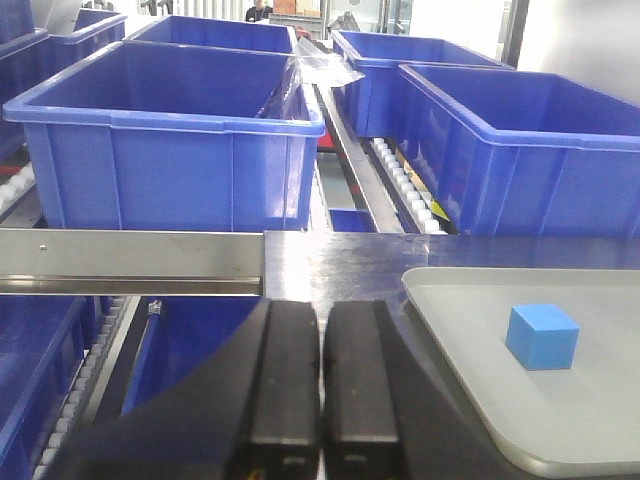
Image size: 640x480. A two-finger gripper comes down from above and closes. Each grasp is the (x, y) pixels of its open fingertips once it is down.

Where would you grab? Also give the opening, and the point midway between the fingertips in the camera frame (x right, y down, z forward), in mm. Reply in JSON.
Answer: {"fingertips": [[501, 323], [560, 379]], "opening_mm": 73, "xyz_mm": [167, 100, 379]}

